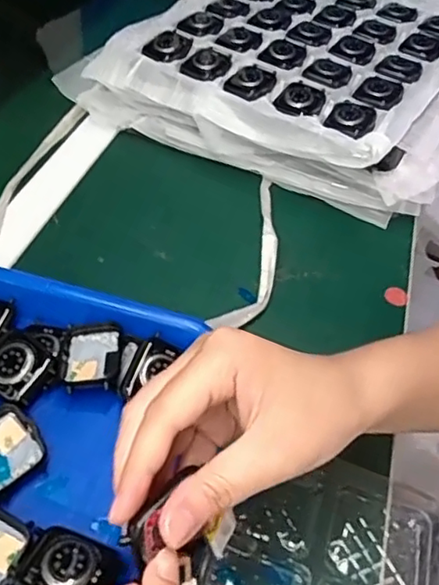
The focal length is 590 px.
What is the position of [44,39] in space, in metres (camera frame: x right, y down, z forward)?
(-0.384, -0.556, 1.232)

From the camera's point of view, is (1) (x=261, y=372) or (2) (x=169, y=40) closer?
(1) (x=261, y=372)

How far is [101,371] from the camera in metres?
0.360

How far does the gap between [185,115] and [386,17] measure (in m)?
0.233

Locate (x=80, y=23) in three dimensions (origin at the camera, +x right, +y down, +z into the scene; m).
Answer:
(-0.307, -0.595, 1.236)

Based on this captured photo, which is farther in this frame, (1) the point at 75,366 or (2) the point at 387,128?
(2) the point at 387,128

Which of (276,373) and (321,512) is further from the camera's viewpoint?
(321,512)

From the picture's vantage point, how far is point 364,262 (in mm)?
461

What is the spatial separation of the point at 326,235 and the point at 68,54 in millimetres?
1025

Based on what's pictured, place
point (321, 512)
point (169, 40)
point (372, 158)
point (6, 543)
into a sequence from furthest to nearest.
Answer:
point (169, 40)
point (372, 158)
point (321, 512)
point (6, 543)

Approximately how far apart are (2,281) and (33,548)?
0.546 feet

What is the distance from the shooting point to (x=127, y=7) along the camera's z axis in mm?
1222

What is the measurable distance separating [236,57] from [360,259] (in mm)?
216

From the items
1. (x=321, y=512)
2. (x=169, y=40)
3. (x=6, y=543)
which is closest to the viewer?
(x=6, y=543)

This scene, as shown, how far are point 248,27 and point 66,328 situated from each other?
34.5cm

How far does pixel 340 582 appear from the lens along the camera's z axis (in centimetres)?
32.7

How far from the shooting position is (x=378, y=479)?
35.3 centimetres

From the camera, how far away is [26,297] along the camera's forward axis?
0.392m

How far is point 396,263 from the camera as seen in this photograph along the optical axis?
460 mm

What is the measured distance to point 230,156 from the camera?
522 mm

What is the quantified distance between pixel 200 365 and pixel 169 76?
0.336 meters

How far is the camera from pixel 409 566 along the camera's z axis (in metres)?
0.334

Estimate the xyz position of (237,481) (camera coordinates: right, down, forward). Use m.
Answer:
(0.007, 0.075, 0.258)
